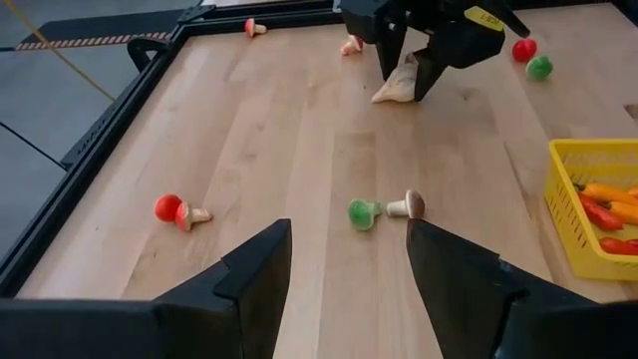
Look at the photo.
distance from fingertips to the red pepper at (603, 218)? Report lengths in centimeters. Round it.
approx. 28 centimeters

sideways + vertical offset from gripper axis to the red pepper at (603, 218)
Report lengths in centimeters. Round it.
23 centimeters to the right; 7 centimeters down

